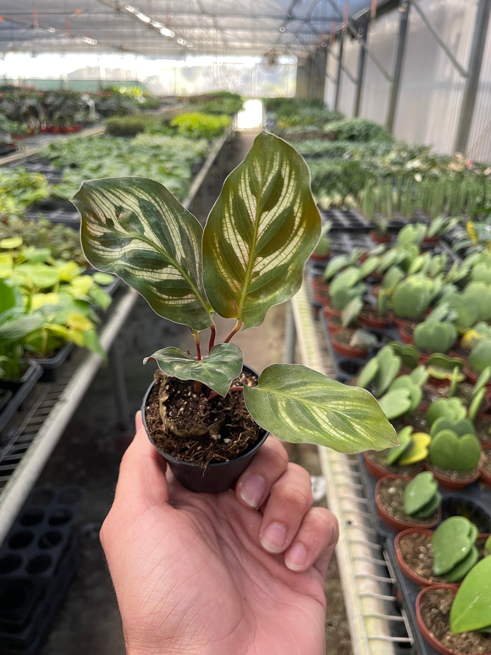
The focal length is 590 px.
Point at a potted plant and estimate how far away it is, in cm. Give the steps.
Location: (228, 289)
Opposite edges: (160, 184), (264, 438)
Span in the image = √((264 - 160)² + (438 - 184)²) = 274 px
Real span ≈ 12.4 cm
Distance = focal length × real span / span in the image = 590 × 12.4 / 274 = 26.7 cm
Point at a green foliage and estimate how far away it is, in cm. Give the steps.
Location: (317, 410)
Opposite edges: (244, 388), (396, 437)
Span in the image = √((396 - 244)² + (437 - 388)²) = 160 px
Real span ≈ 6.7 cm
Distance = focal length × real span / span in the image = 590 × 6.7 / 160 = 24.7 cm
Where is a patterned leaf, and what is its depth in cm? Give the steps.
Location: (259, 233)
Opposite edges: (237, 319), (283, 141)
Span in the image = √((283 - 237)² + (319 - 141)²) = 184 px
Real span ≈ 8.1 cm
Distance = focal length × real span / span in the image = 590 × 8.1 / 184 = 26.0 cm
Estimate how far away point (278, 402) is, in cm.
25.7
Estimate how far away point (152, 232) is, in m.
0.27
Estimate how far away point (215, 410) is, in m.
0.30
